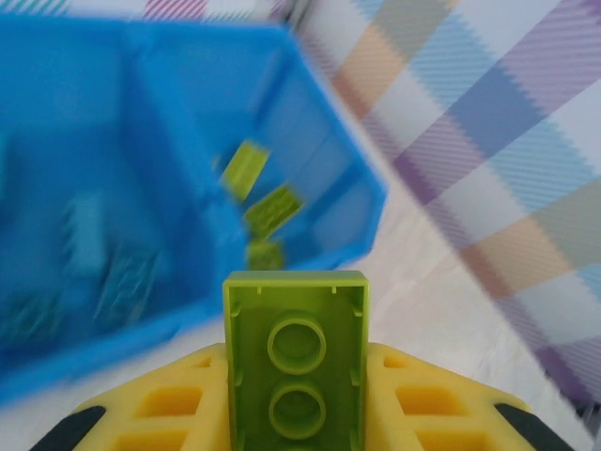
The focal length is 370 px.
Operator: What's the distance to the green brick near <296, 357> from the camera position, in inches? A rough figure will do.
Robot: 3 inches.
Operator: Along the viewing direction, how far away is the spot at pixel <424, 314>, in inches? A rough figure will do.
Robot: 17 inches.
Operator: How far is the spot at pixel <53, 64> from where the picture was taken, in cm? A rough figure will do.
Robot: 28 centimetres.
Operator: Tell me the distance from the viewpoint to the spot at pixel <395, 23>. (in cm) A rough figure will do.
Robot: 52 centimetres.
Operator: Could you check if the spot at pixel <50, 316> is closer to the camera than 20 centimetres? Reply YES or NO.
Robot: NO.
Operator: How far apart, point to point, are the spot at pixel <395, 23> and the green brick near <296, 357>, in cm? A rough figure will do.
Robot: 55 centimetres.
